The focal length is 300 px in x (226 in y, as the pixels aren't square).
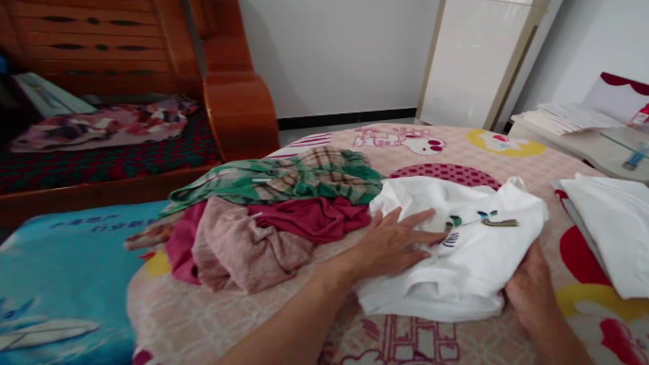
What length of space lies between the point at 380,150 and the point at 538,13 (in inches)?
40.74

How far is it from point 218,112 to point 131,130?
1.153 ft

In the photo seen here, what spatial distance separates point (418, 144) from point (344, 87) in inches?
40.43

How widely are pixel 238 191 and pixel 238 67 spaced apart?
0.945 m

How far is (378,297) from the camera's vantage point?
1.332 feet

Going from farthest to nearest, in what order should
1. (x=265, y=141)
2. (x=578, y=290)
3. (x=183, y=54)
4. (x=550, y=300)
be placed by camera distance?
(x=183, y=54), (x=265, y=141), (x=578, y=290), (x=550, y=300)

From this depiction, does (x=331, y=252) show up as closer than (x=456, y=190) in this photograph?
Yes

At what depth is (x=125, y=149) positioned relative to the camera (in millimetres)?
1040

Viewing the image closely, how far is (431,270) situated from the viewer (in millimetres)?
385

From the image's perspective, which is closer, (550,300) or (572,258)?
(550,300)

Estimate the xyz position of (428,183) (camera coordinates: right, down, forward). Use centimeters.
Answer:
(18.7, 0.7, 53.9)

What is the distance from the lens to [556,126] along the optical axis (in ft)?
2.861

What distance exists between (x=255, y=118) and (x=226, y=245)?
1.794 ft

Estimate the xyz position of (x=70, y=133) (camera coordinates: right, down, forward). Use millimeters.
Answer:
(-639, -196, 1059)

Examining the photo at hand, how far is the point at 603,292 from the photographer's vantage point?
36.6 centimetres

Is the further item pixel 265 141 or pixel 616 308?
pixel 265 141

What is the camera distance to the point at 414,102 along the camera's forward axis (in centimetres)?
166.2

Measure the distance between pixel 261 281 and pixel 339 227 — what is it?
12.2 cm

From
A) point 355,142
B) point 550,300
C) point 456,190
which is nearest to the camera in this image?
point 550,300

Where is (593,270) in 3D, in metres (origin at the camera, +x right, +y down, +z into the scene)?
(0.395, 0.189, 0.388)

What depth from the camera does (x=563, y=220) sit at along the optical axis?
1.557 feet

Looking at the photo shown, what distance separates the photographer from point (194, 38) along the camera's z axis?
1.149 meters

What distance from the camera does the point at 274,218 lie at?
46.8 centimetres
